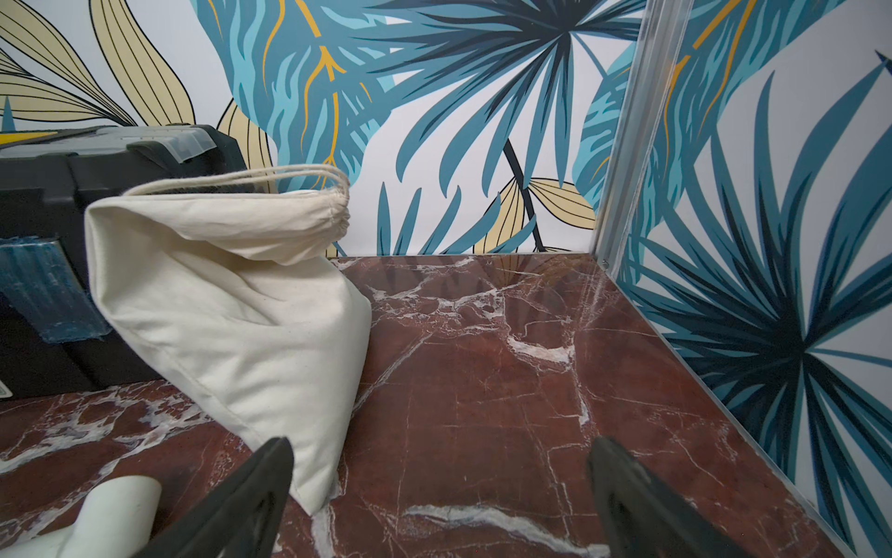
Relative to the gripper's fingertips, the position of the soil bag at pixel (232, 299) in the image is higher.
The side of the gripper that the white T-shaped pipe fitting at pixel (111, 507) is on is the left.
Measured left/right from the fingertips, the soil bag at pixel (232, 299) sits 0.126 meters left.
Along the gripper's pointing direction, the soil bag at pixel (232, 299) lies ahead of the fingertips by 0.099 meters.
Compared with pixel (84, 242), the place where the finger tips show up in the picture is lower.
